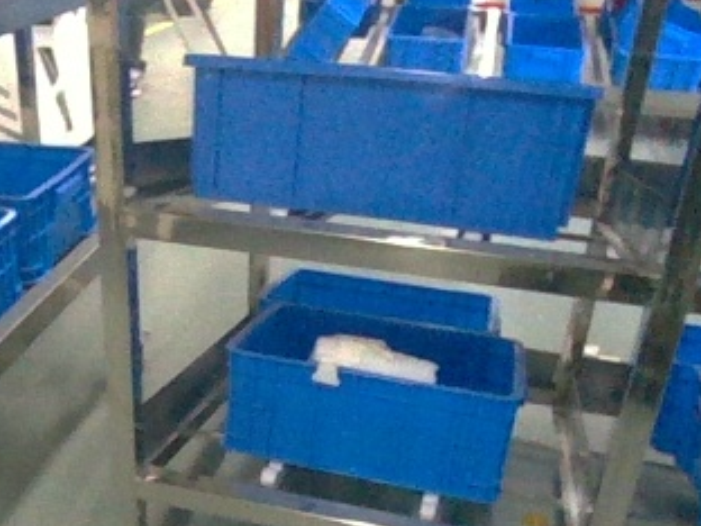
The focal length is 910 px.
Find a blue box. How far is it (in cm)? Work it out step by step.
Pixel: (423, 437)
Opposite edges: (232, 371), (513, 424)
Size in the image = sqrt((513 - 232)^2 + (424 - 371)^2) = 286 px
Real size: about 39.9 cm
Distance from the camera = focal length * real size / size in the image = 910 * 39.9 / 286 = 127.0 cm
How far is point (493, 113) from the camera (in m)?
1.006
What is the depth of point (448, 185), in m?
1.051
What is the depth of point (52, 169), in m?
1.793
